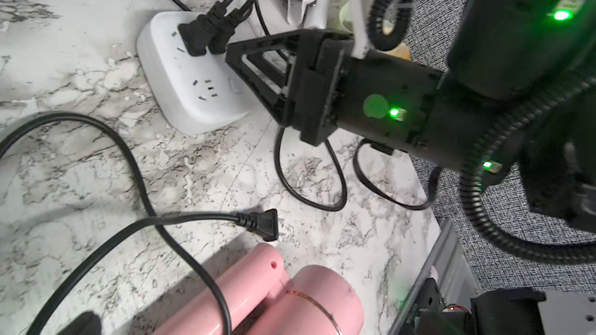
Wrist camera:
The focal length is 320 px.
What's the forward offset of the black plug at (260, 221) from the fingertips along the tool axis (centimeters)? The black plug at (260, 221) is 16.3 centimeters ahead.
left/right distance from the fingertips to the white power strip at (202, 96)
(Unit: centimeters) Roughly 4.0 centimeters to the left for the white power strip at (202, 96).
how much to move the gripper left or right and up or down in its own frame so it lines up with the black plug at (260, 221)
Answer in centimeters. To center the black plug at (260, 221) on the tool axis, the gripper moves 0.7 centimeters to the right and 9.7 centimeters down.
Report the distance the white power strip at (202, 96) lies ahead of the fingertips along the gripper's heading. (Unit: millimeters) Roughly 188 millimeters.
